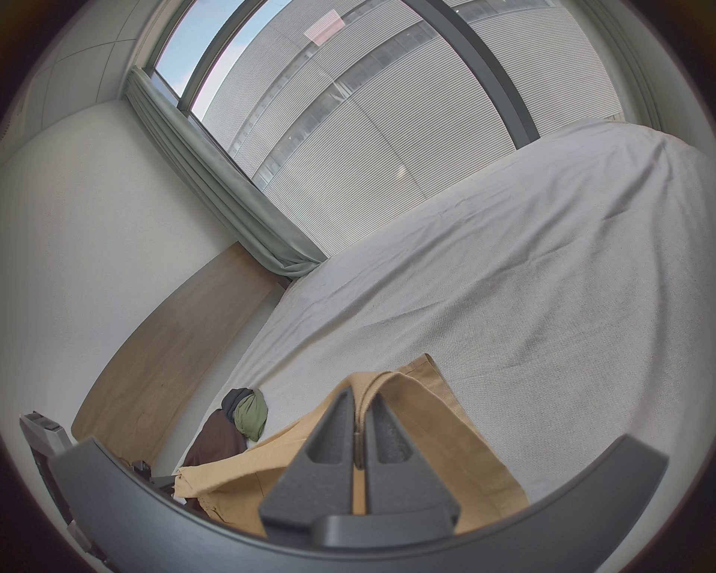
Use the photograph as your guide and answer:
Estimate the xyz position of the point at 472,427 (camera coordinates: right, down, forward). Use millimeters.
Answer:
(114, 140, 147)

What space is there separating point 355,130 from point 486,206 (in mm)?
760

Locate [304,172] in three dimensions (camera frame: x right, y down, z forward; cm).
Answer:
(-30.0, -64.1, 97.5)

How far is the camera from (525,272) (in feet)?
0.74

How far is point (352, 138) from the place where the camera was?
0.83 metres

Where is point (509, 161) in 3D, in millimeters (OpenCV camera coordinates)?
(576, -472, 532)

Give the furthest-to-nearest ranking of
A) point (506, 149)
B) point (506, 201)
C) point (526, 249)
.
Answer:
point (506, 149), point (506, 201), point (526, 249)

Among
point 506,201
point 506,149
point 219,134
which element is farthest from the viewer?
point 219,134

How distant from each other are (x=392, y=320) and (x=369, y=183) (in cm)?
84.9

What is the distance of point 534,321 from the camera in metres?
0.17

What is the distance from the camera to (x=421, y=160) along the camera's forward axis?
826 mm

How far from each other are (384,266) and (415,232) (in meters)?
0.17

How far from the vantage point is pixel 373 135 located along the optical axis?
0.80m

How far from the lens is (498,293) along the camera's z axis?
239 millimetres

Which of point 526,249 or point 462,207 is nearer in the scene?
point 526,249

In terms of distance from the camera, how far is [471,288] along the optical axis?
0.919ft

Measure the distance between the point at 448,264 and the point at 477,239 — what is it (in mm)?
86

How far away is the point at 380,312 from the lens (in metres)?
0.40

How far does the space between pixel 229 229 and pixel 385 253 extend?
1.04m

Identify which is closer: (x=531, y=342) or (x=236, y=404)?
(x=531, y=342)

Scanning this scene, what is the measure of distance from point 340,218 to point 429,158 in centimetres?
58.1

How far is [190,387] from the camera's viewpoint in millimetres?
641
